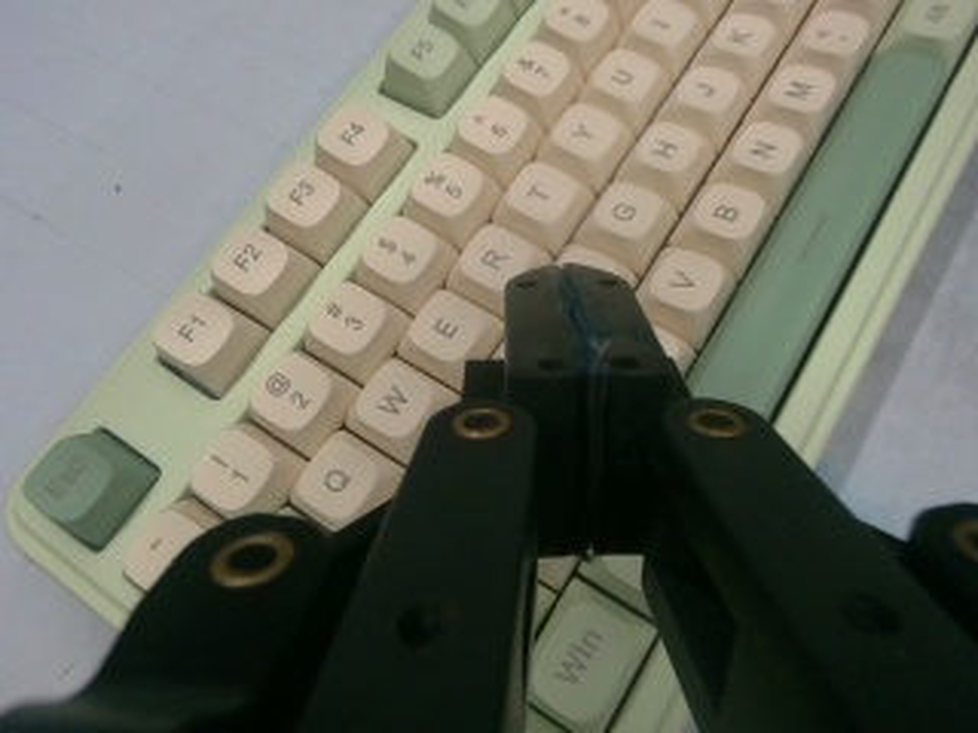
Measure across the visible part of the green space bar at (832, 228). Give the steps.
Physical size: about 1.6 cm
Endpoints: (791, 206), (861, 244)
Size in the image = sqrt((861 - 791)^2 + (244 - 206)^2) = 80 px
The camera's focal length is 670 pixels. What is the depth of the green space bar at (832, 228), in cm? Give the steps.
Depth = focal length * physical size / size in the image = 670 * 1.6 / 80 = 13.4 cm
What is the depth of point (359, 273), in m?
0.146
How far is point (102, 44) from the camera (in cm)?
24.2
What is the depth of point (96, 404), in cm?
14.6
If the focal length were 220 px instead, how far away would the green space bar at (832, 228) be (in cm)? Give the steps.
Depth = focal length * physical size / size in the image = 220 * 1.6 / 80 = 4.4 cm
